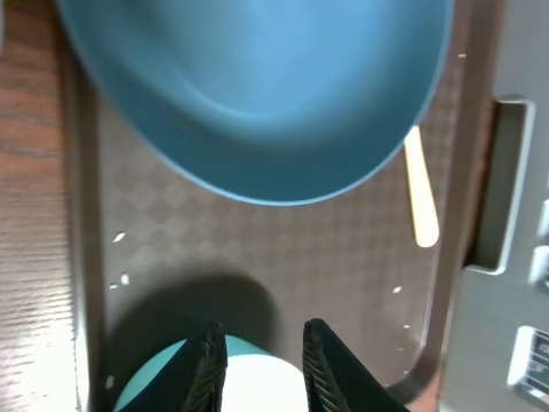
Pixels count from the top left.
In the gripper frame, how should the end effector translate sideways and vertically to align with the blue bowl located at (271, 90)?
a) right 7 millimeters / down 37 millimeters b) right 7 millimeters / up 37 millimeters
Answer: b)
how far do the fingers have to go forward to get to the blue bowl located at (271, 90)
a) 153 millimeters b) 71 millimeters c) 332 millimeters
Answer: a)
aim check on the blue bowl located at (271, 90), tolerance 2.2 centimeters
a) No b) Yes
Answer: a)
